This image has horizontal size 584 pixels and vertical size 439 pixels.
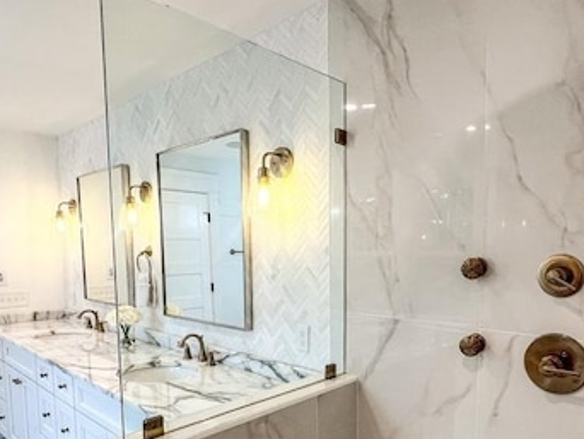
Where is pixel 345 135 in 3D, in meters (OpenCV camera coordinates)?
(0.22, -0.31, 1.78)

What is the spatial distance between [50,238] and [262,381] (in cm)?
303

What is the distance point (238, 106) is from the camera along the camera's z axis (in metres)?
2.19

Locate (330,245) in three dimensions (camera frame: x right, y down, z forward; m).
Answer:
(0.17, 0.12, 1.81)

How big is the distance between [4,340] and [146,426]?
2769mm

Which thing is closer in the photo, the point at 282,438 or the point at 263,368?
the point at 282,438

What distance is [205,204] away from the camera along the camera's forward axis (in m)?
2.18

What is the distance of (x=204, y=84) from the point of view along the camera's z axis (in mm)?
2262

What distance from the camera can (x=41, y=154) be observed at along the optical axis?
4.12 metres

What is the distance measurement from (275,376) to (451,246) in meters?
0.98

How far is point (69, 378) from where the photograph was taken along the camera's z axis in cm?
232

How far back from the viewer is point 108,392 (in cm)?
192

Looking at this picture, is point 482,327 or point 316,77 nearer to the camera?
point 482,327

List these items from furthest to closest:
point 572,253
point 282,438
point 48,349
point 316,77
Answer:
1. point 48,349
2. point 316,77
3. point 282,438
4. point 572,253

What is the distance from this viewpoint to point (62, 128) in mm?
3986

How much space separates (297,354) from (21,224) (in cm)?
313

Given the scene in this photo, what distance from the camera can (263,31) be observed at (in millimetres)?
2219

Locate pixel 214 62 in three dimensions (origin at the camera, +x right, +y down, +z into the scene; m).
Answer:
(-0.33, -0.67, 2.18)

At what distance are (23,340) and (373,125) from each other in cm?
280

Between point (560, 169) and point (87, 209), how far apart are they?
3.43 m

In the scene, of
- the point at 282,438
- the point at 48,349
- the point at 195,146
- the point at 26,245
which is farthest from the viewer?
the point at 26,245

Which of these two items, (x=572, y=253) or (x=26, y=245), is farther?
(x=26, y=245)

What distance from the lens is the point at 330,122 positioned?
1.85 metres
